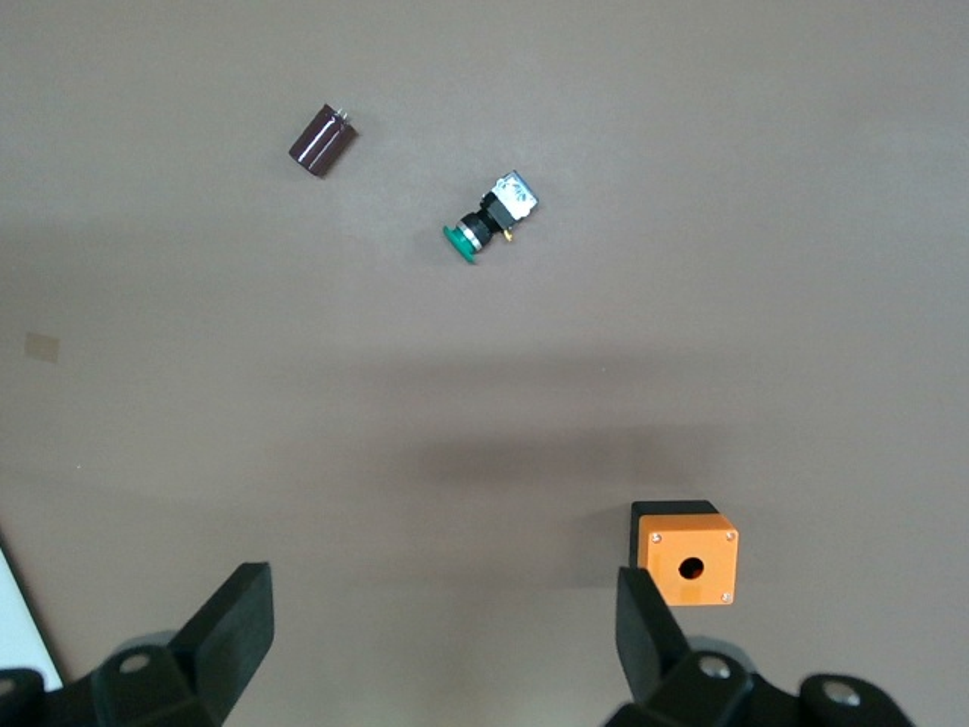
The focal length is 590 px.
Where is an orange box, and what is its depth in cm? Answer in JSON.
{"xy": [682, 538], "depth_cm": 50.0}
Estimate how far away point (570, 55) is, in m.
0.48
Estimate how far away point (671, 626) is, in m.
0.12
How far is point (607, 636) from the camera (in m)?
0.59
